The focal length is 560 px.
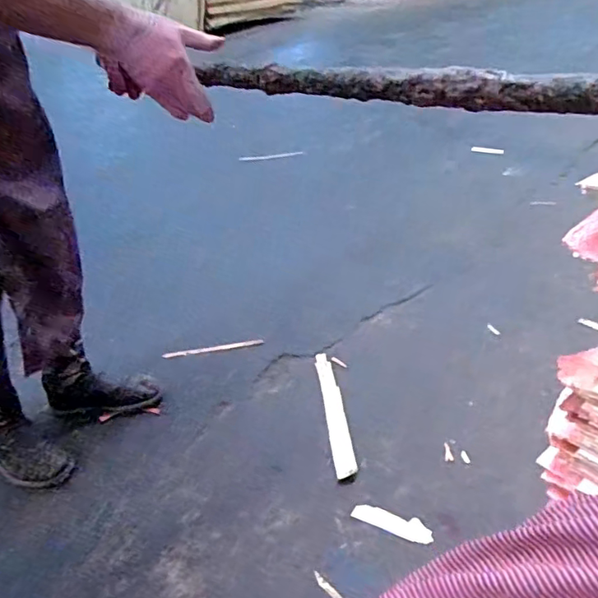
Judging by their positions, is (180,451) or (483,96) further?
(180,451)

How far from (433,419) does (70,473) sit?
0.766 m

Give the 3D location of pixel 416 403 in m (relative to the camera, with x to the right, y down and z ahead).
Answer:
(0.252, 0.225, 1.207)

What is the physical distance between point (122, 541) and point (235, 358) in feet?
1.960

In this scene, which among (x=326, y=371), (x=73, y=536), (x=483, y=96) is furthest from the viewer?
(x=326, y=371)

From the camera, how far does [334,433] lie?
1.170m

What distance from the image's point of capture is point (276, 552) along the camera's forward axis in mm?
969

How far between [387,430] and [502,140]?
1.517m

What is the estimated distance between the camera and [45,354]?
1.166 meters

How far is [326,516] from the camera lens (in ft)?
3.331

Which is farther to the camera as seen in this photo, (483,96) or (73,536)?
(73,536)

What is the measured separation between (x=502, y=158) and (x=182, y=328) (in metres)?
1.430

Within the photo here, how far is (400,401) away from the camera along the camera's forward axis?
1209 mm

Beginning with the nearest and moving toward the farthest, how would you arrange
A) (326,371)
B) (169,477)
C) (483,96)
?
(483,96)
(169,477)
(326,371)

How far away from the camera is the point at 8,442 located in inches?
49.47

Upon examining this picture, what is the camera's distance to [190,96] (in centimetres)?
77.6

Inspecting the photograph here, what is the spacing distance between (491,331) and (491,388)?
189 mm

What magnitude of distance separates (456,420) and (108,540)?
72.0 centimetres

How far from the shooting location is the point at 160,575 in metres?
0.957

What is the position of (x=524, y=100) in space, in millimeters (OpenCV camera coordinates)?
(175, -153, 442)

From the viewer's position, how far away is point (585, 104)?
0.410 m

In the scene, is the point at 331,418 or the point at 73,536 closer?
the point at 73,536

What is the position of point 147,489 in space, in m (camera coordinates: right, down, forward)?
(-0.312, 0.393, 1.149)
